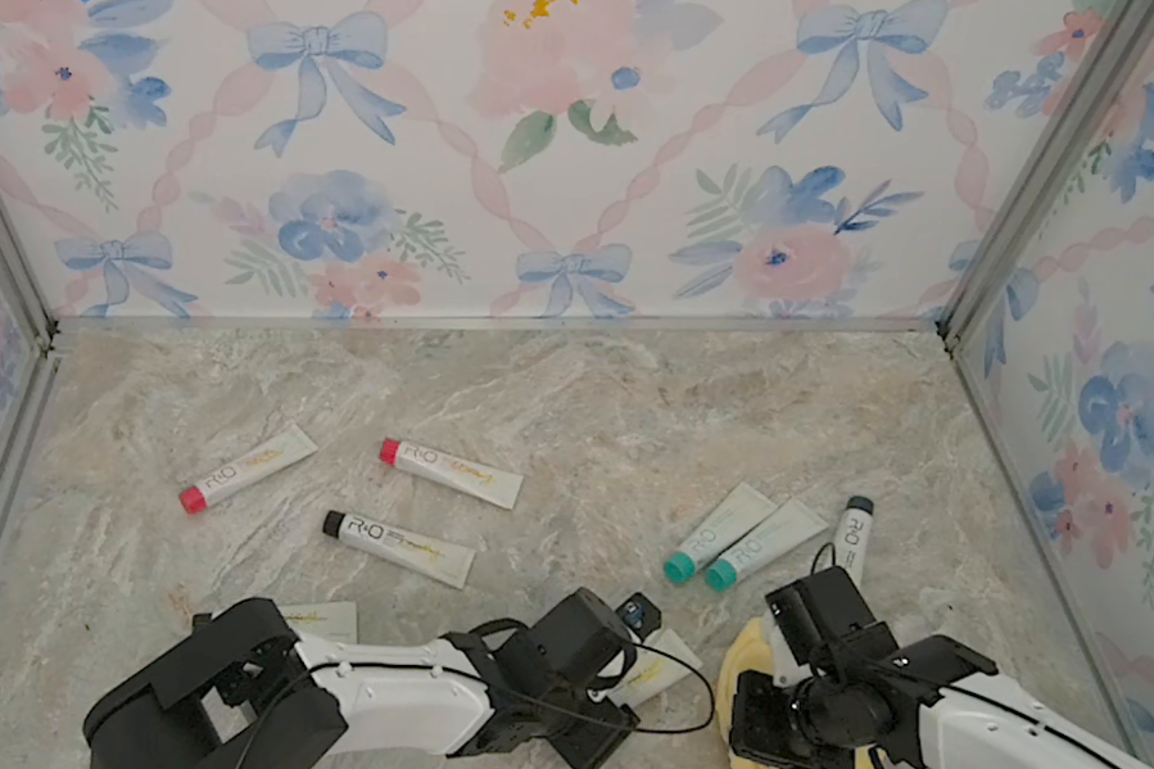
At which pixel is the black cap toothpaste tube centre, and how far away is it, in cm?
(440, 560), 102.0 cm
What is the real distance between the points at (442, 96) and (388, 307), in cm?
30.9
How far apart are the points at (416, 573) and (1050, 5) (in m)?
0.845
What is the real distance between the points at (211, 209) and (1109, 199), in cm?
97.2
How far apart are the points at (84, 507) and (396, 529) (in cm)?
34.8
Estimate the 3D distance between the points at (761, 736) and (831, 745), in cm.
6.3
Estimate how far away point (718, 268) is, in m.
1.209
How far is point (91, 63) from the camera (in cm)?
98.9
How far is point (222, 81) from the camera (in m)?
1.009
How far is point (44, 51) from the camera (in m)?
0.981
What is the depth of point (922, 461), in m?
1.102
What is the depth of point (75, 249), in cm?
117.4
